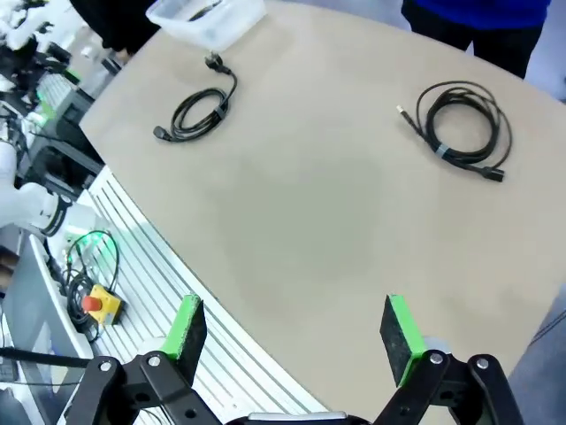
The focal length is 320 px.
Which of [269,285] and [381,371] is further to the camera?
[269,285]

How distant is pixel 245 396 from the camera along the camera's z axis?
0.54 metres

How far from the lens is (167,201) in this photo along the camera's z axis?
1.884ft

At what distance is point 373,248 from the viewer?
0.41 metres

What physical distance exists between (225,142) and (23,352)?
0.57 metres

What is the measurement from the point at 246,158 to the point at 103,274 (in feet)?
1.85

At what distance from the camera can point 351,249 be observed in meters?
0.42

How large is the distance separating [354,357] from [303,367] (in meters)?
0.07

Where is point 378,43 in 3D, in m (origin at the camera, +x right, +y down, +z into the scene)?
(0.178, -0.334, 0.529)

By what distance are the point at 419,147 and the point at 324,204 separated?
6.61 inches

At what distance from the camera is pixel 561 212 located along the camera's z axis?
1.074 ft

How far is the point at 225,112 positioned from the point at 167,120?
0.521ft

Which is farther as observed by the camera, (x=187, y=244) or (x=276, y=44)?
(x=276, y=44)

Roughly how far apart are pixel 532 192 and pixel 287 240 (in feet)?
1.21

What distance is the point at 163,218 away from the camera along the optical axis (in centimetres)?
56.5

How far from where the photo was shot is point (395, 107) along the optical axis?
473mm

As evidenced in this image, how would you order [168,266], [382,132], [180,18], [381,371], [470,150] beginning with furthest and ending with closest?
[180,18], [168,266], [382,132], [470,150], [381,371]

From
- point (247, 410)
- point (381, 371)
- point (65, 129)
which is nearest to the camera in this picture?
point (381, 371)

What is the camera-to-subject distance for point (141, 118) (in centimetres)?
70.9

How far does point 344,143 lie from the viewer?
0.48m

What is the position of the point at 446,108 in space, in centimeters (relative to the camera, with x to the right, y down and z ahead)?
(25.6, -17.5, 44.2)

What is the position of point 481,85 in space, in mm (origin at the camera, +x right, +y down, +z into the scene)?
(329, -223, 430)
